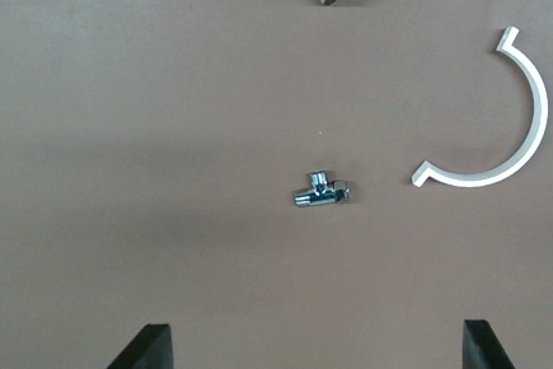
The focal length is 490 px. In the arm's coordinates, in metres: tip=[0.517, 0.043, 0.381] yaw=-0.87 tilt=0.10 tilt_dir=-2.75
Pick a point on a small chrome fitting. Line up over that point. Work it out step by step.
Small chrome fitting: at (323, 192)
Going straight down, the gripper lands at: (352, 139)
Gap right in the picture ≈ -0.032 m
Gap up in the picture ≈ -0.057 m
Picture right, in the arm's axes = (cos(yaw), sin(yaw)) = (cos(-0.87), sin(-0.87)) = (0.645, -0.764)
Picture up, in the arm's axes = (-sin(yaw), cos(yaw)) = (0.764, 0.645)
Move = gap right * picture right + gap up * picture up = -0.032 * (0.645, -0.764) + (-0.057) * (0.764, 0.645) = (-0.064, -0.012) m
Target = tip + move = (0.517, 0.043) + (-0.064, -0.012) = (0.453, 0.031) m
Length of the move = sqrt((-0.064)^2 + (-0.012)^2) = 0.065 m
Already lined up (within 0.02 m)? 0.065 >= 0.02, so no
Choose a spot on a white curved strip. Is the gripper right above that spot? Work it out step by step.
White curved strip: at (515, 163)
Going straight down, the gripper lands at: (352, 139)
Gap right in the picture ≈ 0.174 m
Gap up in the picture ≈ -0.026 m
Picture right, in the arm's axes = (cos(yaw), sin(yaw)) = (cos(-0.87), sin(-0.87)) = (0.645, -0.764)
Picture up, in the arm's axes = (-sin(yaw), cos(yaw)) = (0.764, 0.645)
Move = gap right * picture right + gap up * picture up = 0.174 * (0.645, -0.764) + (-0.026) * (0.764, 0.645) = (0.092, -0.150) m
Target = tip + move = (0.517, 0.043) + (0.092, -0.150) = (0.609, -0.107) m
Length of the move = sqrt(0.092^2 + (-0.150)^2) = 0.176 m
Lined up (within 0.02 m)? 0.176 >= 0.02, so no
